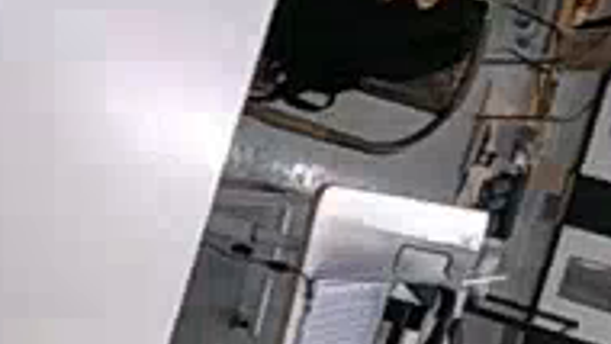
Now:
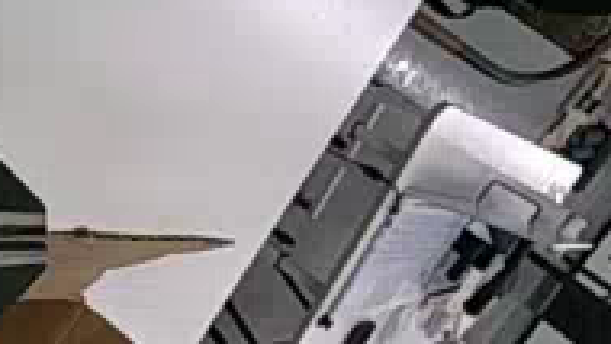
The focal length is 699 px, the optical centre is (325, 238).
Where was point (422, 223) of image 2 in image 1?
[342, 301]
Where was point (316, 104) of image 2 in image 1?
[176, 205]
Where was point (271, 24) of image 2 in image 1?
[107, 144]
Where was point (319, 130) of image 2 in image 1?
[188, 228]
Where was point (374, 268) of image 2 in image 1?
out of view
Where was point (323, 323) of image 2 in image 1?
out of view
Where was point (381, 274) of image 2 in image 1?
out of view
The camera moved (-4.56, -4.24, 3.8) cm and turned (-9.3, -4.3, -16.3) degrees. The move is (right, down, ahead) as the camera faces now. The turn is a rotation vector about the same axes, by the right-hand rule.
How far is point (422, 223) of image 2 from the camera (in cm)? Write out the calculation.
Match in image 1: (342, 301)
Lens distortion: small
Corrected for the turn = (342, 301) rotated by (9.3, 4.3, 16.3) degrees = (392, 198)
Parallax in x = 392 - 422 = -30 px
Pixels from centre = 392 - 325 = 67 px
Depth = (focal length * move right - pixels from centre * move ahead) / parallax = (699 * (-4.56) - 67 * 3.8) / (-30) = (-3187.44 - 254.6) / (-30) = -3442.04 / (-30) = 114.7 cm
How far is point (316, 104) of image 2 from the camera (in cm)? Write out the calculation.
Match in image 1: (176, 205)
Lens distortion: small
Corrected for the turn = (176, 205) rotated by (9.3, 4.3, 16.3) degrees = (258, 58)
Parallax in x = 258 - 316 = -58 px
Pixels from centre = 258 - 325 = -67 px
Depth = (focal length * move right - pixels from centre * move ahead) / parallax = (699 * (-4.56) - (-67) * 3.8) / (-58) = (-3187.44 - (-254.6)) / (-58) = -2932.84 / (-58) = 50.6 cm
